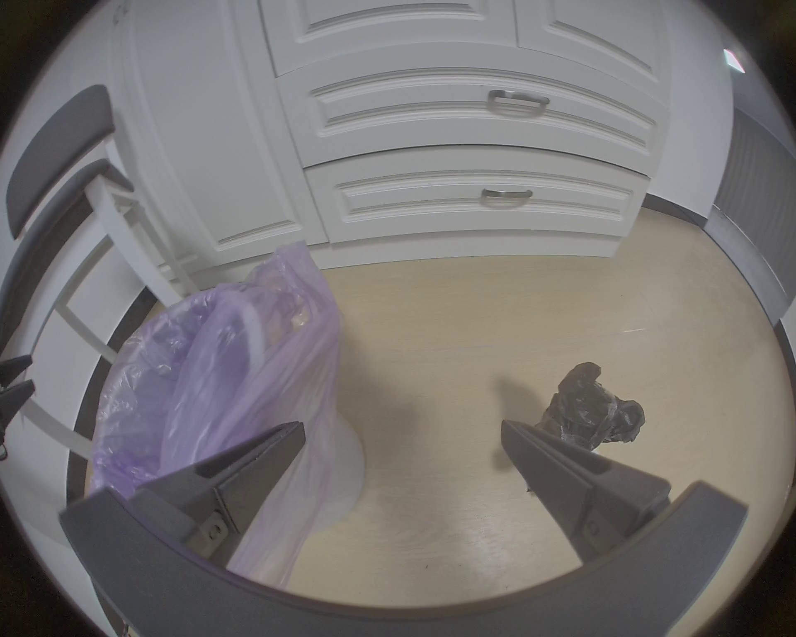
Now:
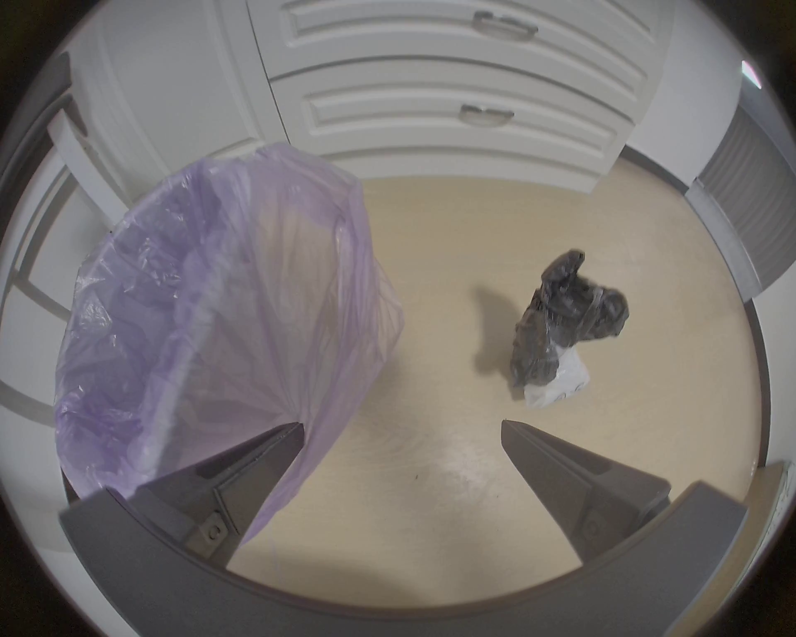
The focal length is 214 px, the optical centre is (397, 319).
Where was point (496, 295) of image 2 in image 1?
[518, 387]
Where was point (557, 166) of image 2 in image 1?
[578, 237]
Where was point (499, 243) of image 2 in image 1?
[522, 329]
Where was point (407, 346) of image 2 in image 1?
[427, 441]
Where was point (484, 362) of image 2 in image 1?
[503, 458]
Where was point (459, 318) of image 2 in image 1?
[480, 413]
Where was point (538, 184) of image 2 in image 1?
[560, 256]
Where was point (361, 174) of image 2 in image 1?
[389, 258]
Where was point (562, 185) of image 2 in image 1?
[584, 254]
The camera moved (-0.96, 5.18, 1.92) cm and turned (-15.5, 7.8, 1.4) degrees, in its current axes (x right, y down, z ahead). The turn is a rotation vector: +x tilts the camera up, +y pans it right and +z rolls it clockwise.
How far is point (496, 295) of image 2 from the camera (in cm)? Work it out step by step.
In image 1: (518, 387)
Lens distortion: too large to triangulate
Depth by eye ≈ 32.1 cm
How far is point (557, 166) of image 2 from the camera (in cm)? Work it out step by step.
In image 1: (578, 237)
Lens distortion: too large to triangulate
Depth by eye ≈ 39.0 cm
